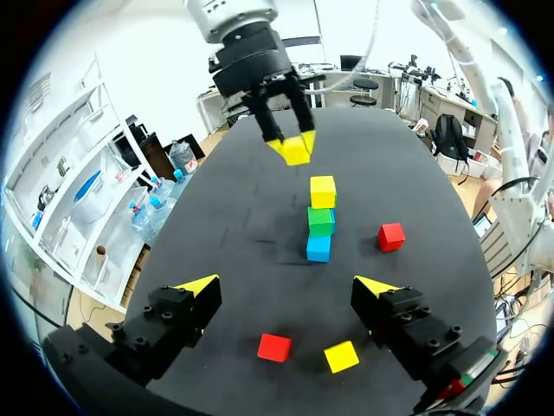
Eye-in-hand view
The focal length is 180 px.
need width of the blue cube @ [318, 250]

3.1 centimeters

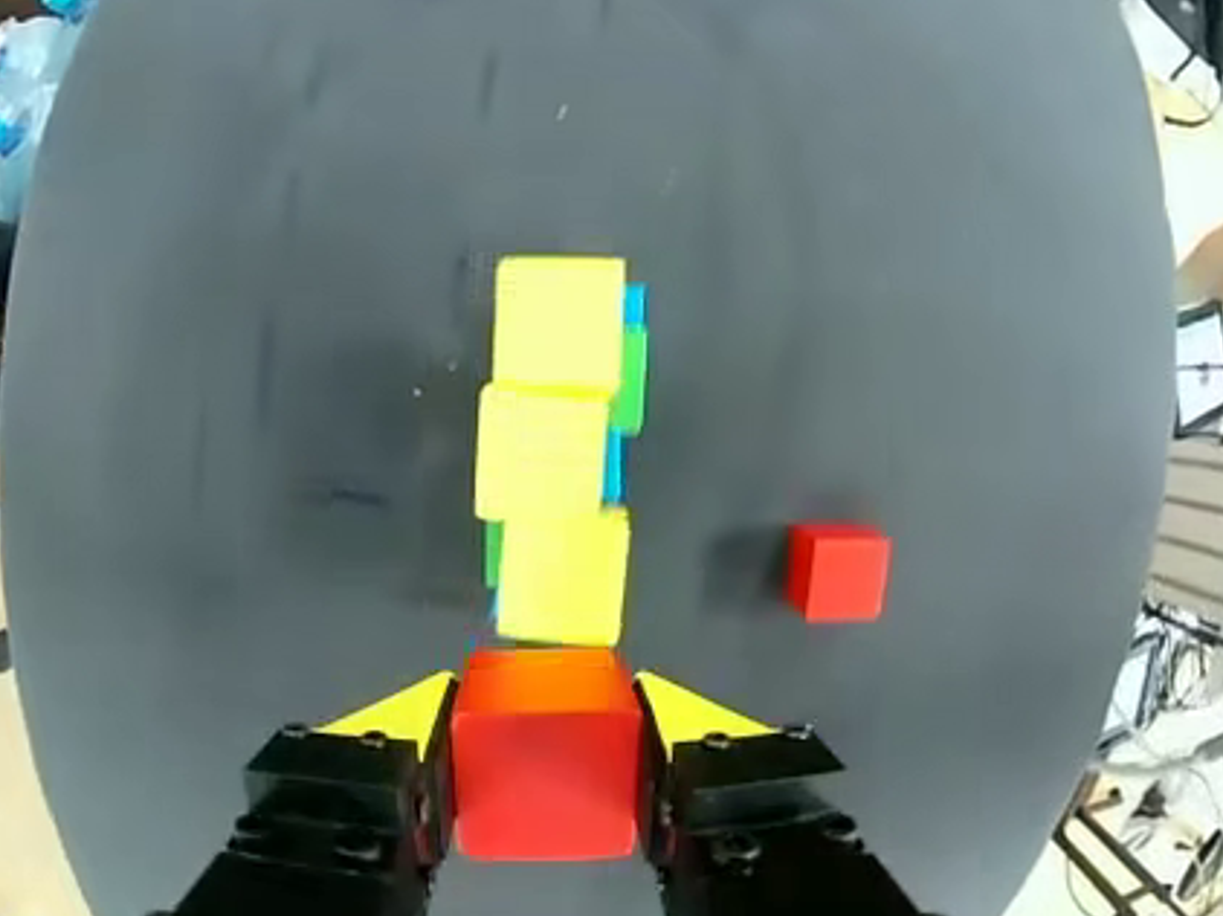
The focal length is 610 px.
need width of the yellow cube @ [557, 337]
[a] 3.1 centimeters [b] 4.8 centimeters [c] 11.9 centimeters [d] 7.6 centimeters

a

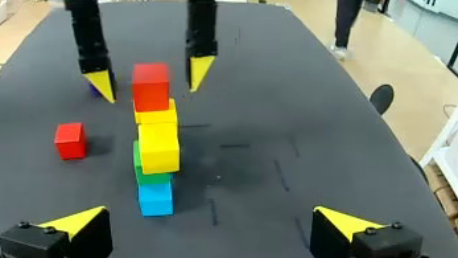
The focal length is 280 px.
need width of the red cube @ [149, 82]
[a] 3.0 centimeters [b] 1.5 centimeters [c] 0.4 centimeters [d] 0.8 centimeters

a

